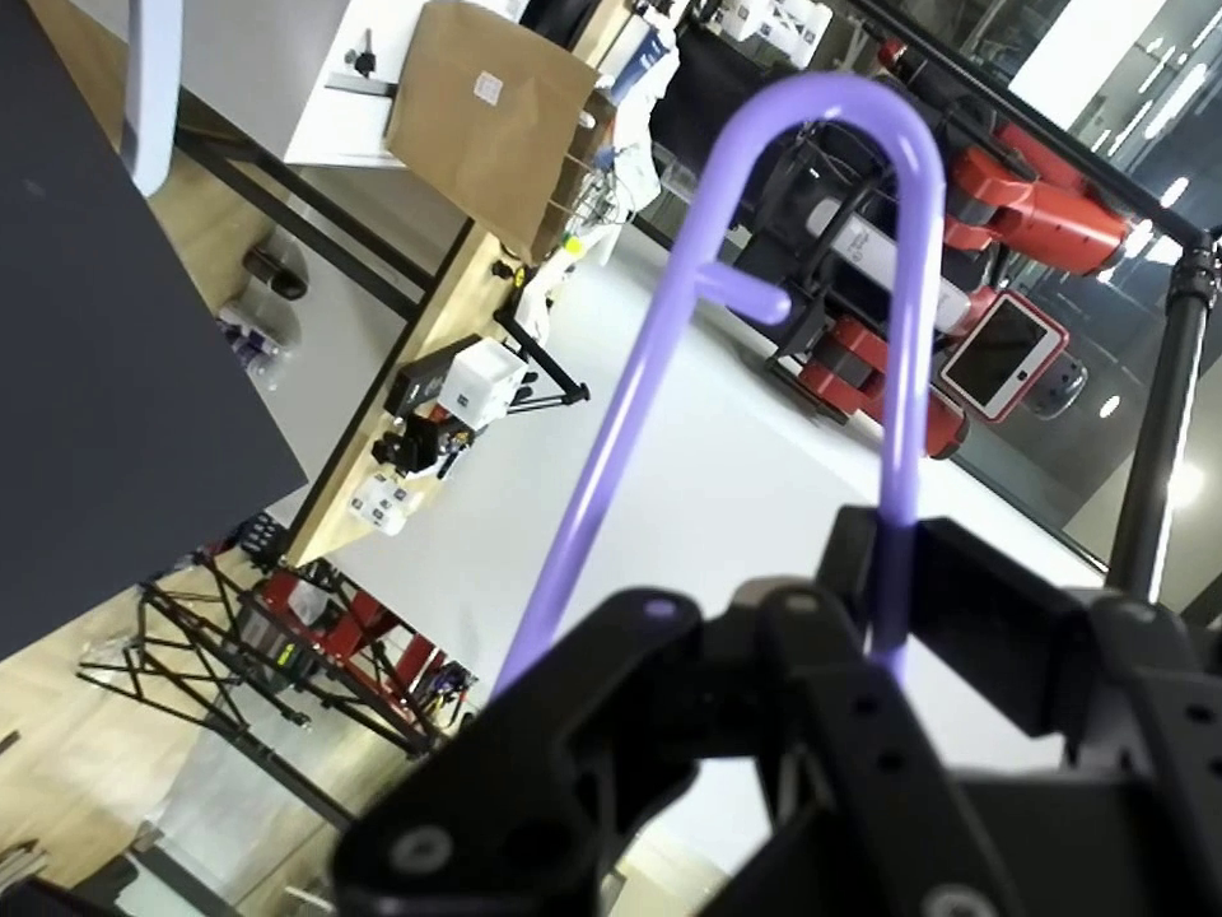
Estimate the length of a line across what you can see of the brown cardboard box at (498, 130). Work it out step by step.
True span ~ 29.4 cm
Edges: (399, 87), (587, 170)
Apparent span = sqrt((587 - 399)**2 + (170 - 87)**2) = 206 px
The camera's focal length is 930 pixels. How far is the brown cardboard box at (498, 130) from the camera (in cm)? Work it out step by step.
Distance = focal length * true span / apparent span = 930 * 29.4 / 206 = 132.7 cm
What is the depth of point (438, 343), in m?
1.72
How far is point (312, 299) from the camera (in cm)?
228.8
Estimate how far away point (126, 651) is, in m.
3.00
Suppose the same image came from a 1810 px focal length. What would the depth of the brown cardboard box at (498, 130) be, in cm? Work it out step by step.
Distance = focal length * true span / apparent span = 1810 * 29.4 / 206 = 258.3 cm
